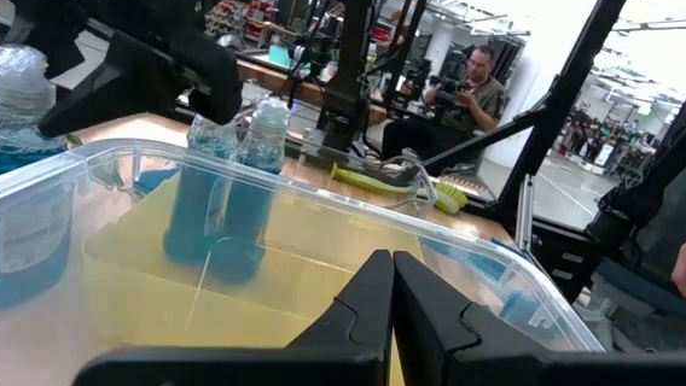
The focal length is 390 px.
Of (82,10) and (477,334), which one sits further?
(82,10)

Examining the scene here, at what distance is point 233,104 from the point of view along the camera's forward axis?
306 millimetres

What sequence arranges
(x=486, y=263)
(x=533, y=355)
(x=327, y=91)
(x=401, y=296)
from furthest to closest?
1. (x=327, y=91)
2. (x=486, y=263)
3. (x=401, y=296)
4. (x=533, y=355)

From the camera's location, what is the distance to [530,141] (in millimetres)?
771

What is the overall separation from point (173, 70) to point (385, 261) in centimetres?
24.3

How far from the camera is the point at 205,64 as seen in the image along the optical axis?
26.7cm

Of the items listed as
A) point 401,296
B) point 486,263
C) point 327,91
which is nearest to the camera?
point 401,296

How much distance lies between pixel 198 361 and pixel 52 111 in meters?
0.278

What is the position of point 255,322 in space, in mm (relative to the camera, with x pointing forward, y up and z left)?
(264, -87, 59)

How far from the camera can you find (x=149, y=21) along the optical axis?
0.846 ft

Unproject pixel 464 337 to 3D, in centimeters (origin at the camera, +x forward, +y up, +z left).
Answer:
(6.0, -2.3, -1.9)

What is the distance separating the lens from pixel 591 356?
34 mm

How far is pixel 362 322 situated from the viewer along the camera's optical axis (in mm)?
64

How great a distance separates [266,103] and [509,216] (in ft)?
2.290

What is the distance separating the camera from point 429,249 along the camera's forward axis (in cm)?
23.6

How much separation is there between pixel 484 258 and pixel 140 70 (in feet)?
0.826

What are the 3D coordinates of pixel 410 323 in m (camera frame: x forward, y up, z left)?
(0.081, -0.027, -0.014)

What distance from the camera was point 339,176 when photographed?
2.461ft

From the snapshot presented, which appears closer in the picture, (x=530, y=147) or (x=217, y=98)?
(x=217, y=98)

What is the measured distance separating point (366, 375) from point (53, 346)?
0.939 feet

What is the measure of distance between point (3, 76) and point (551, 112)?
781mm

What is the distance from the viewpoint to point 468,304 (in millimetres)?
72
